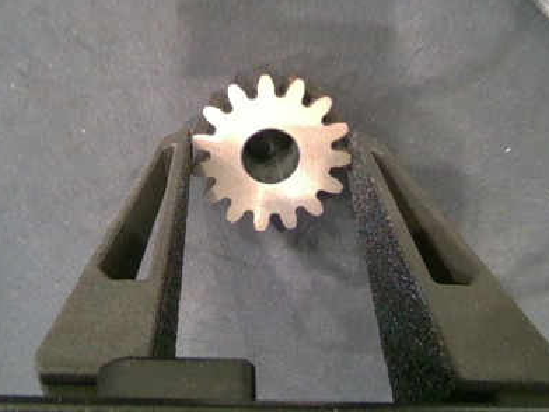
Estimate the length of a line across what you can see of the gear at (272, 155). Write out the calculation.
Physical size ~ 3.9 cm
Edge pixels: (264, 74), (278, 215)
Size in the image = sqrt((278 - 264)**2 + (215 - 74)**2) = 142 px
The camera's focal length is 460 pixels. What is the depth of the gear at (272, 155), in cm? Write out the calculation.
Distance from the camera = focal length * physical size / size in the image = 460 * 3.9 / 142 = 12.6 cm
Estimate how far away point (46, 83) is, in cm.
14.3
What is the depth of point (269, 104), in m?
0.122
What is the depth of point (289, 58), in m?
0.134
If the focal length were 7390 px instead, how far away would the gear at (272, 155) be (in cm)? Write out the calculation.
Distance from the camera = focal length * physical size / size in the image = 7390 * 3.9 / 142 = 203.0 cm
